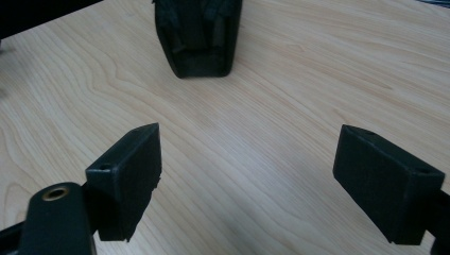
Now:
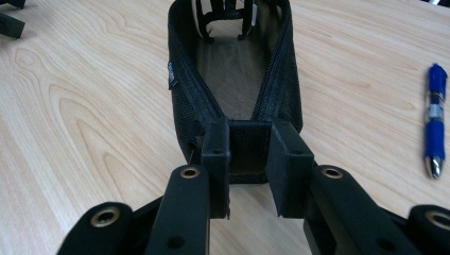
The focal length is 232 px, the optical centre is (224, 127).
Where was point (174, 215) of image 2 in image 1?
on the gripper
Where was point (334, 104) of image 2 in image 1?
hidden
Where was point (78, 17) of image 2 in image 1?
[60, 65]
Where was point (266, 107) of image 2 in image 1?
moved
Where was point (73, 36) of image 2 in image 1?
[51, 96]
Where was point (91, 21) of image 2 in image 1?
[75, 72]
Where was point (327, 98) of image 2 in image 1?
hidden
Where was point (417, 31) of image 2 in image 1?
out of view
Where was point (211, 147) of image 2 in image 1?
on the gripper
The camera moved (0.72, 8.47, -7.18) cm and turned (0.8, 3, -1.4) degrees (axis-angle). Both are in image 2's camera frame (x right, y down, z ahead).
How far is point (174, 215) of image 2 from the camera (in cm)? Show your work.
Same point in image 1: it moves with the camera, so can't triangulate
Depth: about 5.6 cm
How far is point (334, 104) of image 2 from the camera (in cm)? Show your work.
Same point in image 1: hidden, so can't triangulate
Depth: about 21.4 cm
